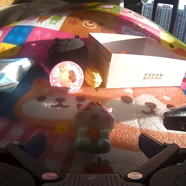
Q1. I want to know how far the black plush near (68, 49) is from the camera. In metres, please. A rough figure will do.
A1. 0.27 metres

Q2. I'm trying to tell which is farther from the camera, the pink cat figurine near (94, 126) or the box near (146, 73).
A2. the box

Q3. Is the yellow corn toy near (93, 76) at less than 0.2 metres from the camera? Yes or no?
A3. no

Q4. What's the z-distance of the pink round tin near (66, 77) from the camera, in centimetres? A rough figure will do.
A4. 23 centimetres

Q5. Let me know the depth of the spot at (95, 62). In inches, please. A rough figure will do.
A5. 12 inches

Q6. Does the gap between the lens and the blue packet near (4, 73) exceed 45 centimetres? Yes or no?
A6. no

